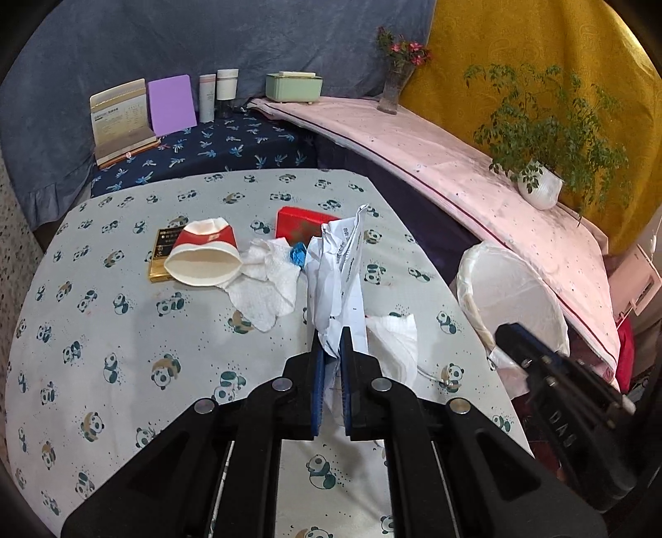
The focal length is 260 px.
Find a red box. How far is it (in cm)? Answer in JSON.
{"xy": [302, 226], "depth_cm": 30.3}
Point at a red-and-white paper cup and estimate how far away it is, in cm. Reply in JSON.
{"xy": [205, 259], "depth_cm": 24.9}
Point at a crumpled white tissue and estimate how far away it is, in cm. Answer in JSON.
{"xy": [265, 290], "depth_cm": 27.8}
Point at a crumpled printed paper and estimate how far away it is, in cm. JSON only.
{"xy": [341, 265], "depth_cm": 12.8}
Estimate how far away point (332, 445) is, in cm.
18.0
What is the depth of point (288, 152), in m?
0.747
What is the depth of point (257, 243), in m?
0.296
